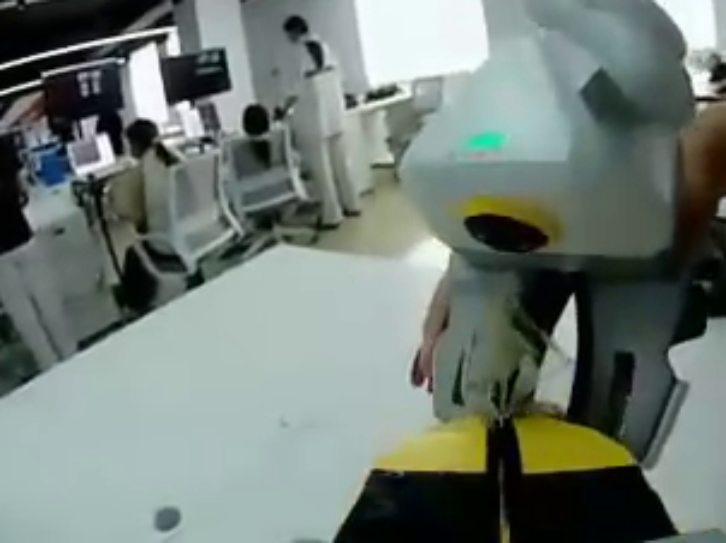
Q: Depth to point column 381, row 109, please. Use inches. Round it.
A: About 186 inches from the camera.
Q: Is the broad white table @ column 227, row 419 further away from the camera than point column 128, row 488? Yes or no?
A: yes
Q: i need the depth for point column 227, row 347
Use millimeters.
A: 895 millimeters, roughly.
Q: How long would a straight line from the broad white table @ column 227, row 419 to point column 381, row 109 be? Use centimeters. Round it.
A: It's about 440 centimeters.
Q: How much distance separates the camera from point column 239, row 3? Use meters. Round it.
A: Estimated at 6.32 meters.
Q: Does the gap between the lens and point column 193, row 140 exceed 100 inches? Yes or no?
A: yes
